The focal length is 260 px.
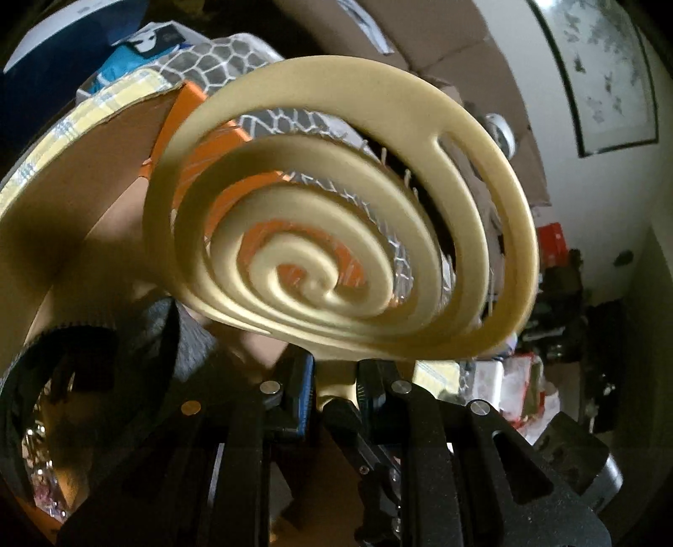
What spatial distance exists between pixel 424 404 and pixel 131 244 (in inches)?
6.85

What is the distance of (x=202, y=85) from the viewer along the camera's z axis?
0.174 meters

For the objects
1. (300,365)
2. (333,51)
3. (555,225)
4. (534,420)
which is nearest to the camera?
(300,365)

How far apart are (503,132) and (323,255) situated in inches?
38.27

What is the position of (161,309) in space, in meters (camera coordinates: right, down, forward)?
(-0.090, 0.020, 0.112)

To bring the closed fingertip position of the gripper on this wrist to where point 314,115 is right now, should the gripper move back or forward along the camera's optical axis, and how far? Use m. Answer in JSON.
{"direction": "forward", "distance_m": 0.156}

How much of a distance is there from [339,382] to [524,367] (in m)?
0.738

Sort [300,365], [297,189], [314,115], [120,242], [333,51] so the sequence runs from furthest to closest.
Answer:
[333,51]
[314,115]
[120,242]
[300,365]
[297,189]

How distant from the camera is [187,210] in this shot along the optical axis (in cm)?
7.0

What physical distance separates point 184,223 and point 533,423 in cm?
81.1

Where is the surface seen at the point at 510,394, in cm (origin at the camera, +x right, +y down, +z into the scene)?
(46.4, 32.7, 51.5)

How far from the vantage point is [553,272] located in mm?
1719

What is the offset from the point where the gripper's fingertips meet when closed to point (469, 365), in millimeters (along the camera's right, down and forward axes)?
(346, 207, 440)

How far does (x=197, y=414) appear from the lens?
2.38 inches

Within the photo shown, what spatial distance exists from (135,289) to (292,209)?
12.8cm

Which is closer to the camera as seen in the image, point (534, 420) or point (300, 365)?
point (300, 365)

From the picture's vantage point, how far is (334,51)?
55.0cm

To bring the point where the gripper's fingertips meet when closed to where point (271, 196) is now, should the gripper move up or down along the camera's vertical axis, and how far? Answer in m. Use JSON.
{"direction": "up", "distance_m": 0.055}

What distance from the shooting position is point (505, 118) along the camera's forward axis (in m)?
1.013

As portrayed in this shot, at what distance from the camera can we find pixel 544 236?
171.0 centimetres

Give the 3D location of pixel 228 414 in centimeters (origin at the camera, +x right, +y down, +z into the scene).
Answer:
(-3.2, 4.4, 6.6)

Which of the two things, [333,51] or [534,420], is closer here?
[534,420]

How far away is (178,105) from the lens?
0.281 ft

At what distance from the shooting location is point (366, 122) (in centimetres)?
5.1

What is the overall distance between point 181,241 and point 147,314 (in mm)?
64

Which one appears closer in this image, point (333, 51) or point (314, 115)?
point (314, 115)

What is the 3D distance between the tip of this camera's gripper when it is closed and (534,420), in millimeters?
741
